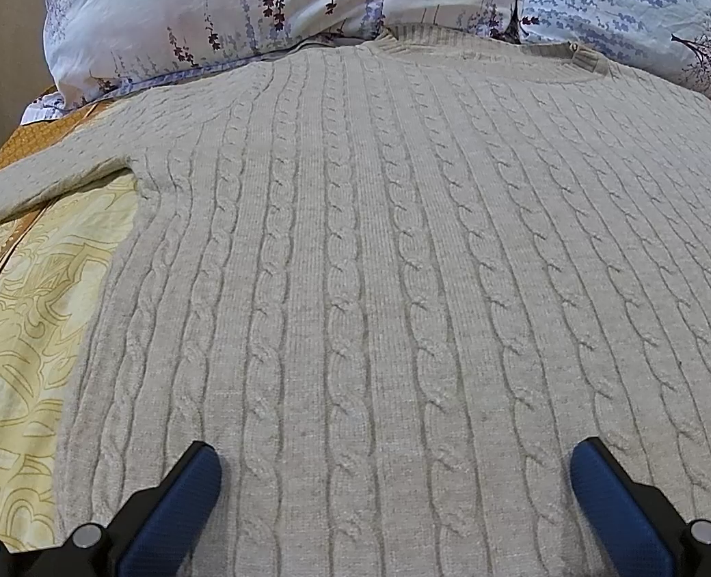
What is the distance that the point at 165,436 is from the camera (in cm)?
11.3

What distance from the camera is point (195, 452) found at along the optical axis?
9.8 cm

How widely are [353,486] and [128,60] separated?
450 mm

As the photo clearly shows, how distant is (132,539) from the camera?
0.063 meters

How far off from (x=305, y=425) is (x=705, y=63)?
1.577 ft

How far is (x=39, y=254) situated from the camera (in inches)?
7.52

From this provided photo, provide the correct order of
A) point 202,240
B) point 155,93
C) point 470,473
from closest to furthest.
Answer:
point 470,473 < point 202,240 < point 155,93

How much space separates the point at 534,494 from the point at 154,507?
0.094 m

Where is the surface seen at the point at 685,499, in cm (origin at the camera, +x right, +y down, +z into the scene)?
(9.5, 6.0, 8.2)

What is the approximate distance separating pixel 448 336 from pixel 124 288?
12.6cm

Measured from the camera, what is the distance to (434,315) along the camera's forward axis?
5.34 inches

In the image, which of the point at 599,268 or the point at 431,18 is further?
the point at 431,18

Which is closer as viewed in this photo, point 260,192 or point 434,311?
point 434,311

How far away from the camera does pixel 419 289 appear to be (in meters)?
0.144

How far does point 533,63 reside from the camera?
0.318 meters

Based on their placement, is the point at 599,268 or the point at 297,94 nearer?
the point at 599,268

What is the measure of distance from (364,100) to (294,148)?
0.236 feet

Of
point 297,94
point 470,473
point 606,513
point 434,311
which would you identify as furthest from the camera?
point 297,94

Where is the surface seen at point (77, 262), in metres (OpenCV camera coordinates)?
(-0.143, -0.017, 0.181)

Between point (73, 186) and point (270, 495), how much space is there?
25.8 cm

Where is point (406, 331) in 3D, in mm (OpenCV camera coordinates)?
(16, 14, 132)

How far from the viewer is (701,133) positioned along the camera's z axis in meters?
0.240

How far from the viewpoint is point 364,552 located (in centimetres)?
8.9
